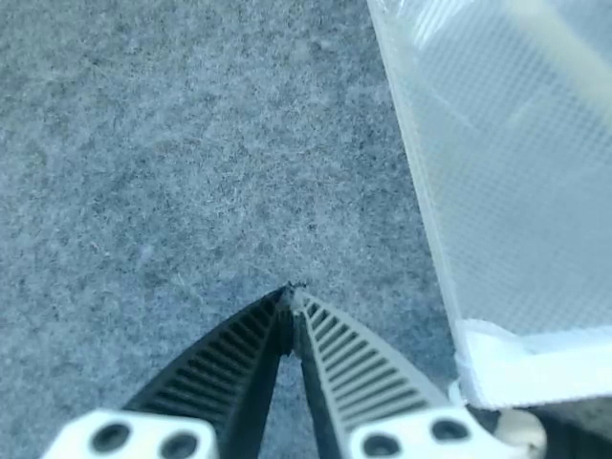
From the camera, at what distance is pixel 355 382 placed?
86mm

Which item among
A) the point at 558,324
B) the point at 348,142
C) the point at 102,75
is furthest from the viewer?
the point at 102,75

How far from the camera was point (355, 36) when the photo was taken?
5.61 inches

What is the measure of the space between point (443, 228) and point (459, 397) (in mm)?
49

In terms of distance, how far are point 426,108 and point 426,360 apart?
0.076 m

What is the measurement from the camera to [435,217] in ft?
0.428

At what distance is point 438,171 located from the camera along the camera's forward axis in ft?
0.431

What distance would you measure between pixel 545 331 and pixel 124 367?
0.139 m

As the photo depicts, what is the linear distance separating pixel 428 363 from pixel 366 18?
0.111m

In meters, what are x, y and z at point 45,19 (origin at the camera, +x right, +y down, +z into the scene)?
(-0.111, -0.089, 0.183)

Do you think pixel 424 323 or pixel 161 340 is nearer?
pixel 424 323

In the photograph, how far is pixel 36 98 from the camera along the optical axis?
0.181 m

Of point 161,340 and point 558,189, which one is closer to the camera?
point 558,189

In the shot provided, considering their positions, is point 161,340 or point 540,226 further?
point 161,340

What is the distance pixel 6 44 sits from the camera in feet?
0.620

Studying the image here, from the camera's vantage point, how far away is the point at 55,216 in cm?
17.2

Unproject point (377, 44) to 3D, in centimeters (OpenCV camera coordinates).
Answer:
(2.3, -6.0, 14.0)

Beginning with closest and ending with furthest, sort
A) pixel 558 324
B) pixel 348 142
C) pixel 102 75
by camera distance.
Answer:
pixel 558 324
pixel 348 142
pixel 102 75

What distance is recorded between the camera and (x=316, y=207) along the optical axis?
0.465 feet

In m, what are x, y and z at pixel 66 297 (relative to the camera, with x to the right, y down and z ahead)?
(-0.092, 0.026, 0.167)

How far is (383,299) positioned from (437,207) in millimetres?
33

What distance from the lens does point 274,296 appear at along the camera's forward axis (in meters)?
0.125

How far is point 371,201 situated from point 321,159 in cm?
2.2
